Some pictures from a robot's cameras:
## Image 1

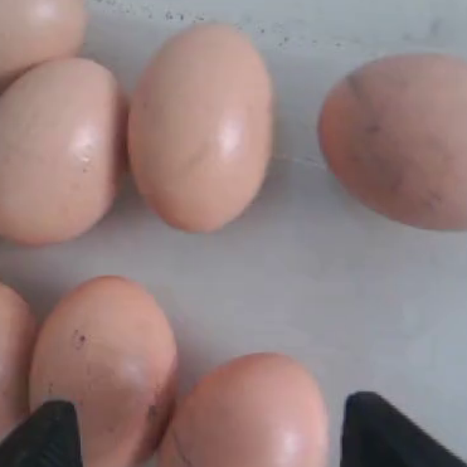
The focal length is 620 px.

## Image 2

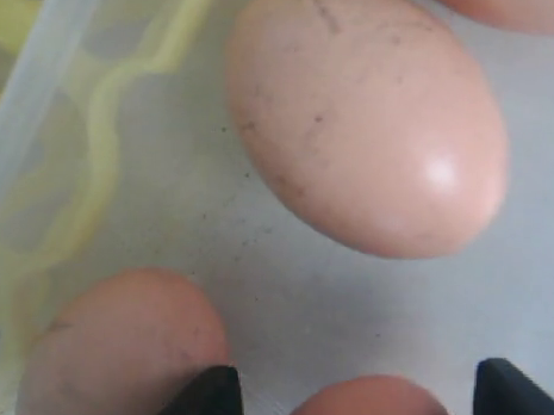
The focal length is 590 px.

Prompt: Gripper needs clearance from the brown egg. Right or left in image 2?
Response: right

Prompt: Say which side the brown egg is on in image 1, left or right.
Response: right

